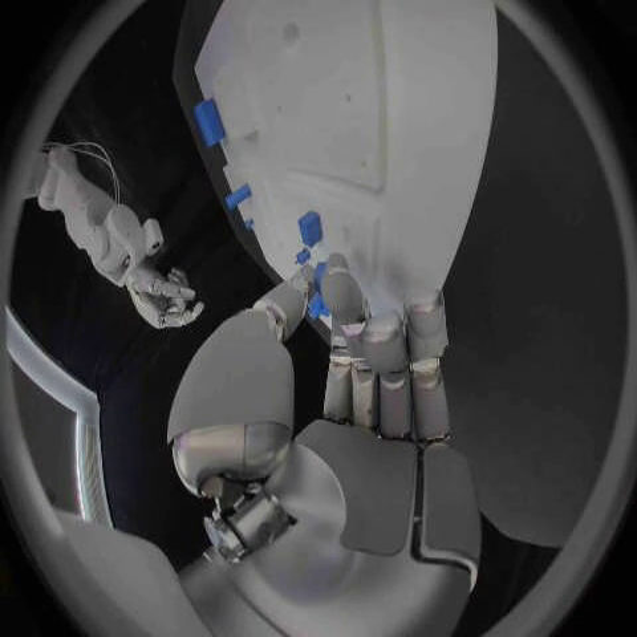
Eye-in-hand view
Work out which of the spot at 161,320 and the spot at 416,145 is closer to the camera. Use a full sentence. Out of the spot at 161,320 and the spot at 416,145, closest to the camera is the spot at 416,145.
What's the difference between how far the spot at 418,278 is and how far the spot at 417,206 is from the camera? Answer in centimetres. Use a full sentence. Subtracting the depth of the spot at 417,206 from that of the spot at 418,278 gives 2.7 centimetres.
which is deeper the spot at 185,262 or the spot at 191,153
Use a full sentence. For the spot at 185,262 versus the spot at 191,153, the deeper object is the spot at 185,262.
Tell me how far into the scene the spot at 475,333 sits, measured from the camera. Answer in centimetres. Use a full sentence. The distance between the lens and the spot at 475,333 is 9.8 centimetres.
